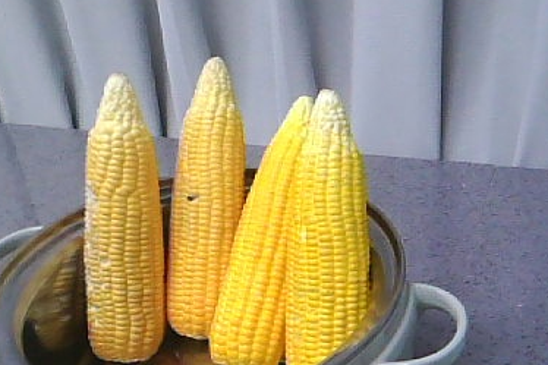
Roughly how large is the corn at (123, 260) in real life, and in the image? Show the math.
Actual size ≈ 17.5 cm
Endpoints: (120, 75), (125, 361)
Apparent size = √((125 − 120)² + (361 − 75)²) = 286 px
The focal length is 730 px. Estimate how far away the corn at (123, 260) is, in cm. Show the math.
Distance = focal length × actual size ÷ apparent size = 730 × 17.5 ÷ 286 = 44.7 cm
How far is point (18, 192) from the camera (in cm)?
80.3
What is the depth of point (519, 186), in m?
0.726
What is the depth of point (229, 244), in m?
0.459
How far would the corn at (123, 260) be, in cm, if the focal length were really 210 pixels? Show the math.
Distance = focal length × actual size ÷ apparent size = 210 × 17.5 ÷ 286 = 12.8 cm
